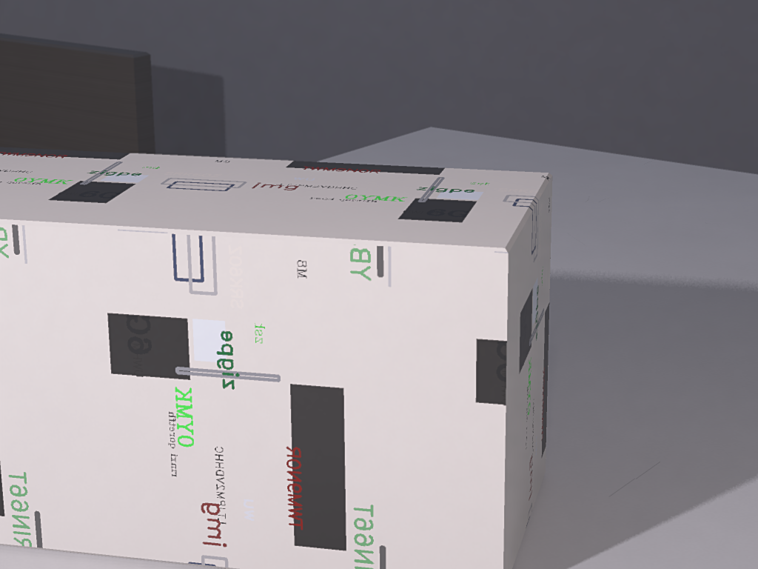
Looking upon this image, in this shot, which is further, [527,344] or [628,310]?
[628,310]

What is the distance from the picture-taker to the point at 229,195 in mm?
364

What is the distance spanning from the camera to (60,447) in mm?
359

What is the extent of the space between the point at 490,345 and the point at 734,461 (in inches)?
4.40

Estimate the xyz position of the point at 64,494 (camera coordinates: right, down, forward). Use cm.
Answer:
(-6.9, 4.6, 36.2)

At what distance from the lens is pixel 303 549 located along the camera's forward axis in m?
0.352

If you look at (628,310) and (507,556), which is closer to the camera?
(507,556)

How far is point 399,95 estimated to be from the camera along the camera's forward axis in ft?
10.202

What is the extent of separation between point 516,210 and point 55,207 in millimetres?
99

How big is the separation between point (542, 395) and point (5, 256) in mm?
129

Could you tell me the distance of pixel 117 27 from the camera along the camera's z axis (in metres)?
3.139

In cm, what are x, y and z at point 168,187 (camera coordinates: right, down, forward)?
(-4.8, -2.2, 37.2)

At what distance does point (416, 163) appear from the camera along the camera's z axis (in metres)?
0.722

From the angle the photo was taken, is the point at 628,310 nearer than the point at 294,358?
No

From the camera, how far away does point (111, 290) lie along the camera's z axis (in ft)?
1.131

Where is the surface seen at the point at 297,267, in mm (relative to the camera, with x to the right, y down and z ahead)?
(-17, -4, 333)

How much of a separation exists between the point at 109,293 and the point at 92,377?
0.020 metres

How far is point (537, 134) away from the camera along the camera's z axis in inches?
121.98

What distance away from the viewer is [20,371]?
35.6cm

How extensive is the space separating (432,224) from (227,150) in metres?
2.872

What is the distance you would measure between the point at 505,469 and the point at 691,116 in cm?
279.1
